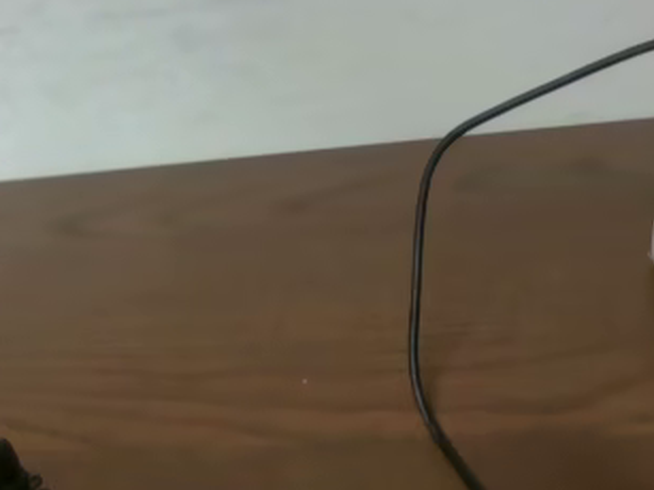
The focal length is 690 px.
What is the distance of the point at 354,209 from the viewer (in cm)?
51.8

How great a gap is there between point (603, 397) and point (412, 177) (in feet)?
0.883

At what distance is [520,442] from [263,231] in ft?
0.878

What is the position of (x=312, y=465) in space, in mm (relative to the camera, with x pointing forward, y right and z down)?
(316, -7, 100)

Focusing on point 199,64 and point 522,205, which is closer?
point 522,205

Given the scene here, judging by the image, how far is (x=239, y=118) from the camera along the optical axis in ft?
2.056

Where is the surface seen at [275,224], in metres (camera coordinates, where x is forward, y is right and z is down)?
(0.520, -0.038, -0.015)

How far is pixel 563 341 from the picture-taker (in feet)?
1.160

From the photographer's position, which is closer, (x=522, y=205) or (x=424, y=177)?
(x=522, y=205)

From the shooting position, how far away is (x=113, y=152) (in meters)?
0.660

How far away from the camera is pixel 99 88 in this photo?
627 millimetres

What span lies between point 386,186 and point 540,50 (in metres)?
0.176

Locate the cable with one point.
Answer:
[414,333]

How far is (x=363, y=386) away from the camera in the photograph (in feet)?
1.161

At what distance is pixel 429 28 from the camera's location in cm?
56.8

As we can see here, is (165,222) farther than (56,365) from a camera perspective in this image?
Yes

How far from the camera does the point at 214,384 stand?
37.6cm

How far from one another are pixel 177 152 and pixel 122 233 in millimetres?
125
